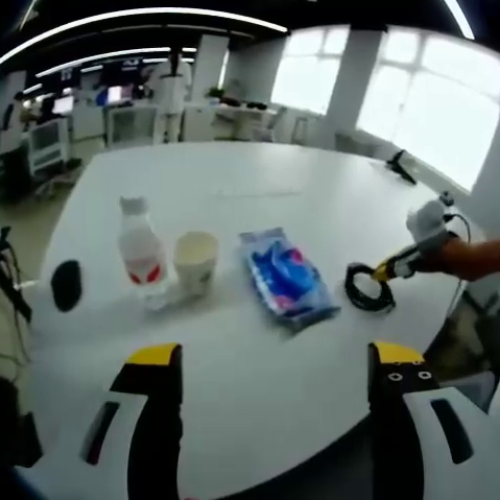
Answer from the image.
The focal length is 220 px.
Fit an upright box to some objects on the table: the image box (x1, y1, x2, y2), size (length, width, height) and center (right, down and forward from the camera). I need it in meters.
1. clear plastic bottle: [118, 197, 169, 310]; [0.055, 0.025, 0.168]; [-0.131, 0.022, 0.256] m
2. paper cup: [173, 232, 218, 296]; [0.065, 0.059, 0.080]; [-0.081, 0.029, 0.327] m
3. blue plastic packet: [240, 228, 339, 332]; [0.211, 0.106, 0.046]; [0.056, 0.036, 0.375] m

